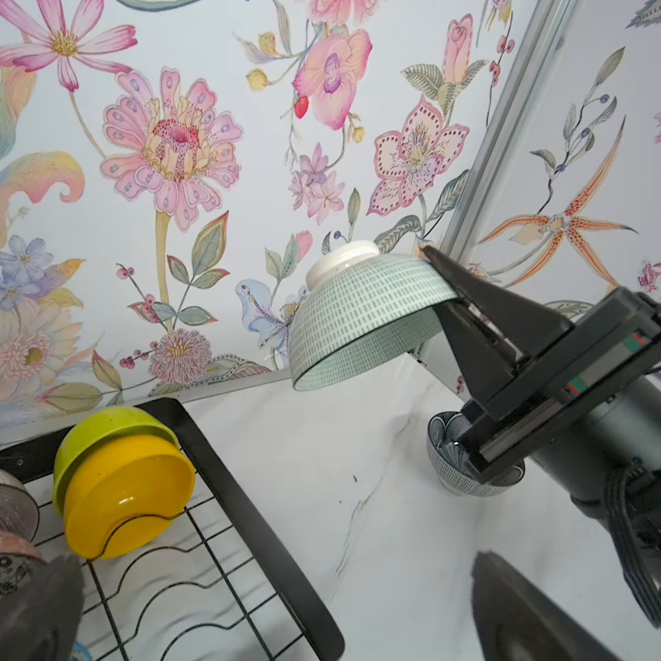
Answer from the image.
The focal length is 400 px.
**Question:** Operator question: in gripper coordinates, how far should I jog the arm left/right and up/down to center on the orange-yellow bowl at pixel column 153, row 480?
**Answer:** You'd move 4.4 inches left and 7.3 inches down.

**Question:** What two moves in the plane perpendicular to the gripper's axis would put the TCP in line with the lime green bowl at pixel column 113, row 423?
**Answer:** The gripper should go 5.4 inches left and 4.7 inches down.

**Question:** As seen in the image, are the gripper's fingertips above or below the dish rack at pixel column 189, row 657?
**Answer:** In the image, the gripper's fingertips are above the dish rack at pixel column 189, row 657.

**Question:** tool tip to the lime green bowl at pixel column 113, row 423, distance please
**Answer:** Distance is 11.4 inches.

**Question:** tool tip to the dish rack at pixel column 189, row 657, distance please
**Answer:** Distance is 10.9 inches.

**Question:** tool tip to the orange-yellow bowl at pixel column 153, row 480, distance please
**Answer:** Distance is 12.3 inches.

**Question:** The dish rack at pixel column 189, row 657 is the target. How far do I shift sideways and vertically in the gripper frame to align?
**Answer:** The alignment correction needed for the dish rack at pixel column 189, row 657 in the end effector's frame is 2.5 inches left and 9.6 inches down.

